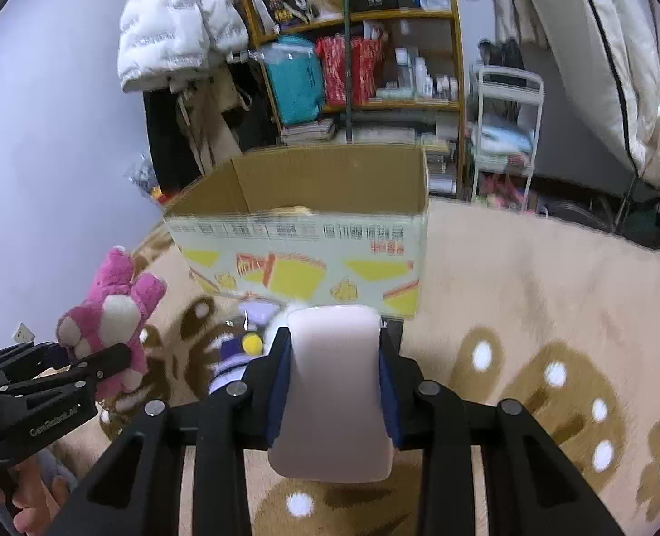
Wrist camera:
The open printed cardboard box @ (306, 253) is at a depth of 22.0 cm.
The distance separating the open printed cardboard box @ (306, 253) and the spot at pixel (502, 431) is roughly 18.6 cm.
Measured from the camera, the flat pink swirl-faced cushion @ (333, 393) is 9.4 cm away.
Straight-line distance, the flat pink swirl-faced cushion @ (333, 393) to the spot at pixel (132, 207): 132.4 cm.
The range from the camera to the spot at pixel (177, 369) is 24.8 cm.
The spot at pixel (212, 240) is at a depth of 23.7 cm.
